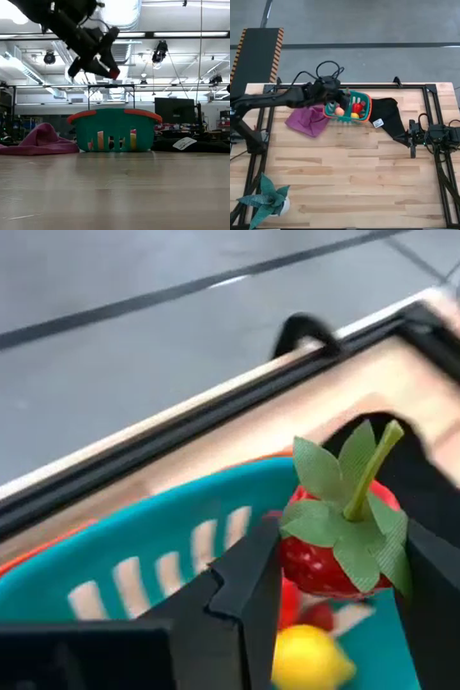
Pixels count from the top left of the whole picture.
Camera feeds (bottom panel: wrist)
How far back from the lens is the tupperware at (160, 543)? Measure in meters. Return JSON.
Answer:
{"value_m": 0.26}
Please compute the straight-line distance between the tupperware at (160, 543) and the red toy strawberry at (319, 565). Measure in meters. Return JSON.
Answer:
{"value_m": 0.18}
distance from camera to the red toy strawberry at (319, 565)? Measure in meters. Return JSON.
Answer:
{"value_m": 0.09}
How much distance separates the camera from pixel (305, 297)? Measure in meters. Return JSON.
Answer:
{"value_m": 1.98}
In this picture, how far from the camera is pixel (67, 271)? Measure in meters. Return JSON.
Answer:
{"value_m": 1.82}
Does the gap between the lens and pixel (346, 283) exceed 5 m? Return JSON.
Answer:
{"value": false}
